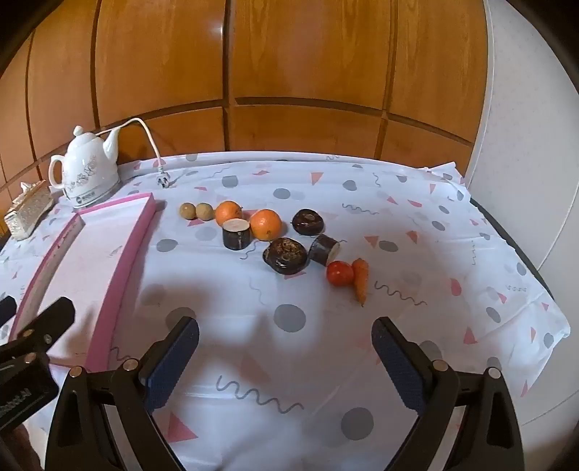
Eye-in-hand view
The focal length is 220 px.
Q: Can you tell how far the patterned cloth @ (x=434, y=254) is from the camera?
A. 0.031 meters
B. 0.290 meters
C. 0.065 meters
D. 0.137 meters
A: B.
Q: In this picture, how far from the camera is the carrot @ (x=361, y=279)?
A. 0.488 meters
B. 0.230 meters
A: B.
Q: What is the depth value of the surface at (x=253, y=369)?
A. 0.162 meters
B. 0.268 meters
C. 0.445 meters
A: A.
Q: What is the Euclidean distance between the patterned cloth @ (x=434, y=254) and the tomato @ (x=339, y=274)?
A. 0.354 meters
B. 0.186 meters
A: B.
